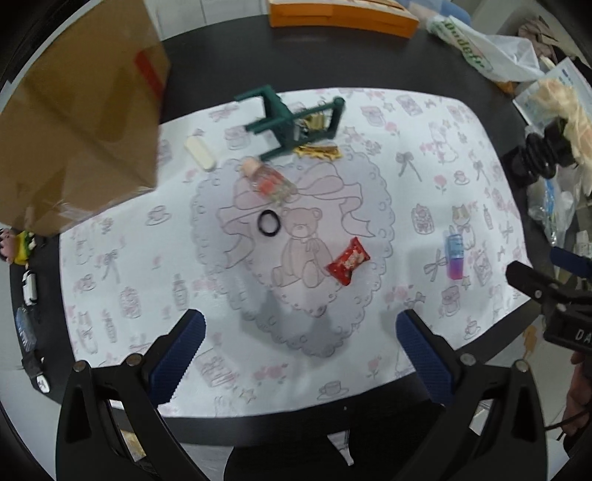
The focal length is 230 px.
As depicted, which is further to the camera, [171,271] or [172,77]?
[172,77]

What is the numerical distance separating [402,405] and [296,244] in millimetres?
248

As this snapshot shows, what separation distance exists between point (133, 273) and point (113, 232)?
0.227ft

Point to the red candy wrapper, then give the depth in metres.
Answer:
[347,261], 0.224 metres

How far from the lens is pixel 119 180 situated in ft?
0.61

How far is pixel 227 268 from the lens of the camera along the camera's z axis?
23.0 centimetres

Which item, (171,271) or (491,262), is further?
(491,262)

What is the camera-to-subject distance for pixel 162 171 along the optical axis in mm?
242

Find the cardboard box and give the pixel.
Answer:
(74,121)

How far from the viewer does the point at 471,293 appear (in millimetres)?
243

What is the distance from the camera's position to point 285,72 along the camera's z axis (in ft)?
0.91

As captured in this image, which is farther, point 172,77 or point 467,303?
point 172,77

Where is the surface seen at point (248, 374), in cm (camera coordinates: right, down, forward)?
(-5.6, 14.1, 21.4)

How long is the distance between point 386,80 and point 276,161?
251mm

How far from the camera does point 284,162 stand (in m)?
0.25

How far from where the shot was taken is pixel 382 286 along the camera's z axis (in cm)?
23.7

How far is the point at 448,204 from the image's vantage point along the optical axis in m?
0.26

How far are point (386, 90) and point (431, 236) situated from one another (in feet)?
0.79

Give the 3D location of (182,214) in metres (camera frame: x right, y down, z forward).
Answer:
(-0.135, -0.035, 0.236)
